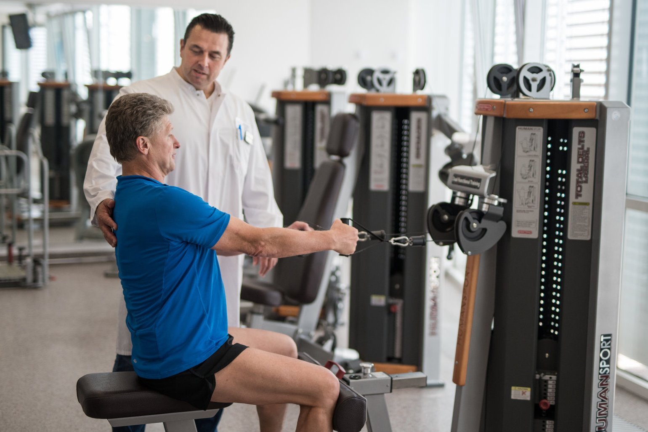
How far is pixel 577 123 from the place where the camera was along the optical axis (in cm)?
233

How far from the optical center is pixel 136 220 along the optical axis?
196 centimetres

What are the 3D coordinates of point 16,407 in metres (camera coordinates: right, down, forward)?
(-1.45, 0.90, 3.34)

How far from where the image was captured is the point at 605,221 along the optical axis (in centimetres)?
230

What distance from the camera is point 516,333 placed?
8.05ft

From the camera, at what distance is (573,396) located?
2441mm

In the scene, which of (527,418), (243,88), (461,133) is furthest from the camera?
(243,88)

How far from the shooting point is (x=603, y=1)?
3881 mm

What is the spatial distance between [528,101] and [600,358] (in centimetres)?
89

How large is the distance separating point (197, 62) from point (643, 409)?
262 cm

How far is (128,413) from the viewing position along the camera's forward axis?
2002 mm

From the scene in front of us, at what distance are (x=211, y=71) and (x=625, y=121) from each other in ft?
4.75

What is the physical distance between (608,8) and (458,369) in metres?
2.37

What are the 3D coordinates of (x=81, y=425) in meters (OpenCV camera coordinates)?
(-1.08, 0.93, 3.16)

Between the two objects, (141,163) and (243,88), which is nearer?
(141,163)

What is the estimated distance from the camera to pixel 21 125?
6.94 m

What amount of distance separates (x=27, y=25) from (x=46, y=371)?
3.95 m

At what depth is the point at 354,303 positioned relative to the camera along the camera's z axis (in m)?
3.80

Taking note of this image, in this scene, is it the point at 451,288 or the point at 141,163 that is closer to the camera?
the point at 141,163

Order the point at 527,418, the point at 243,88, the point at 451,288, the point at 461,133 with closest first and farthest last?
the point at 527,418 → the point at 461,133 → the point at 451,288 → the point at 243,88

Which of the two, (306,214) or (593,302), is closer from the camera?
(593,302)

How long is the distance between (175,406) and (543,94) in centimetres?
160

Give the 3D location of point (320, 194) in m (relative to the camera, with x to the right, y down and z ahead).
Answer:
(-0.02, -0.11, 3.67)
